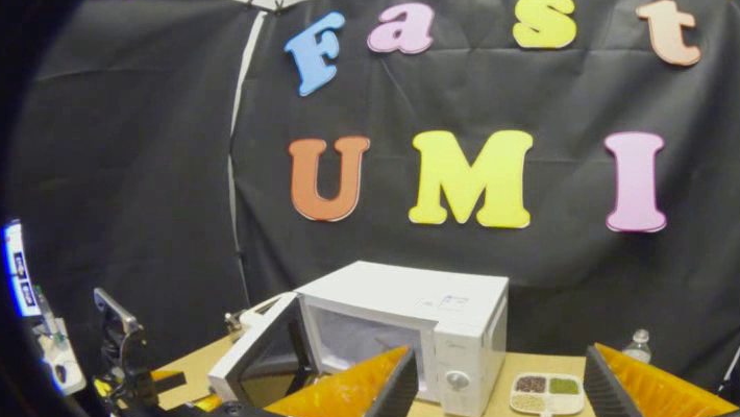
Input: Assess if the spot at pixel [388, 226] is at a larger distance from the camera than the divided dish at pixel [546, 392]. Write 1 for yes and 0 for no.
Output: 1
Input: What is the Euclidean distance between the divided dish at pixel [546, 392] and the spot at pixel [491, 385], in cm?
Output: ~12.8 cm.
Input: Depth ordering question: the spot at pixel [491, 385] in front of the spot at pixel [593, 217] relative to the camera? Write 1 for yes and 0 for no.
Output: 1
Input: Please report the distance between the lens and the spot at pixel [549, 359]. Report lengths in cm.
Output: ~68.2 cm.
Input: Say the depth of the spot at pixel [253, 163]. Report lengths in cm.
Output: ~130.3 cm.
Input: please estimate depth for the spot at pixel [700, 114]
Report lengths in cm.
Output: ~53.0 cm.
Input: Camera distance of the spot at pixel [422, 288], in cm?
Output: ~71.9 cm.
